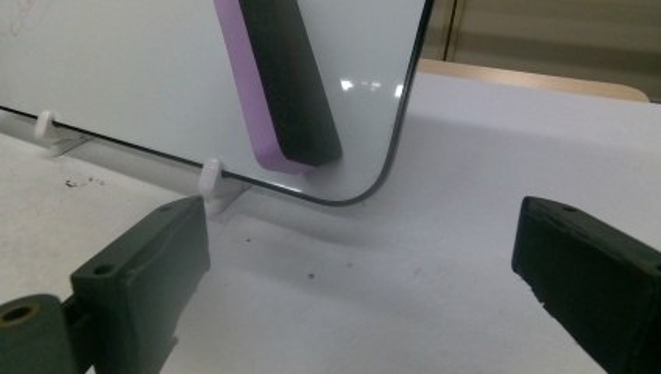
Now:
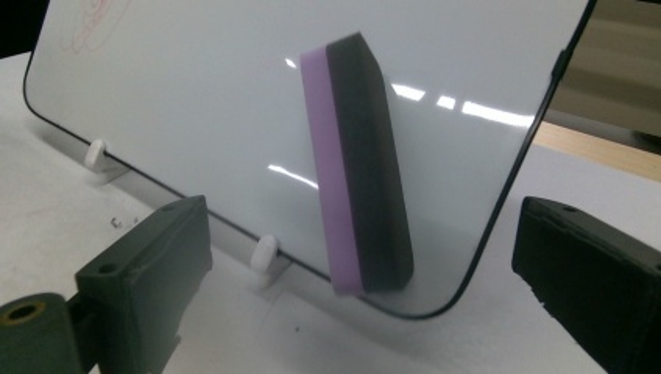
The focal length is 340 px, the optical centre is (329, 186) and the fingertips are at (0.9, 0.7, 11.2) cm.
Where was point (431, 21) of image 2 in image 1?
out of view
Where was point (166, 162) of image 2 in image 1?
[112, 117]
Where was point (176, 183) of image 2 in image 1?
[125, 135]
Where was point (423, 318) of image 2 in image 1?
[357, 201]
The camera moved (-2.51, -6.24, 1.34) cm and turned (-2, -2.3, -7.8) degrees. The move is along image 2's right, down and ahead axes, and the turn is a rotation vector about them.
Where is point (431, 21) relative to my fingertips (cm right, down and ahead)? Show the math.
Match in image 1: out of view, so can't triangulate
Depth ~ 17.4 cm
Right of the camera = (x - centre x) * depth / focal length = (431 - 329) * 17.4 / 340 = 5.2 cm
Down from the camera = (y - centre y) * depth / focal length = (21 - 186) * 17.4 / 340 = -8.4 cm
Offset = (right, down, depth) - fingertips = (5.2, -8.4, 17.4) - (0.9, 0.7, 11.2) = (4.3, -9.1, 6.2) cm
Between the fingers? no
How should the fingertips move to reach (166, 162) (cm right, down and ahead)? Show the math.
Match in image 1: (112, 117)
Lens distortion: small
Corrected for the turn = (112, 117) rotated by (2, 2.3, 7.8) degrees = (141, 79)
Disparity in y = 79 - 162 = -83 px
Pixels from centre = 79 - 186 = -107 px
Depth = (focal length * move down - pixels from centre * move ahead) / disparity = (340 * (-6.24) - (-107) * 1.34) / (-83) = (-2121.6 - (-143.38)) / (-83) = -1978.22 / (-83) = 23.8 cm
Right of the camera = (x - centre x) * depth / focal length = (166 - 329) * 23.8 / 340 = -11.4 cm
Down from the camera = (y - centre y) * depth / focal length = (162 - 186) * 23.8 / 340 = -1.7 cm
Offset = (right, down, depth) - fingertips = (-11.4, -1.7, 23.8) - (0.9, 0.7, 11.2) = (-12.3, -2.4, 12.6) cm
Between the fingers? no
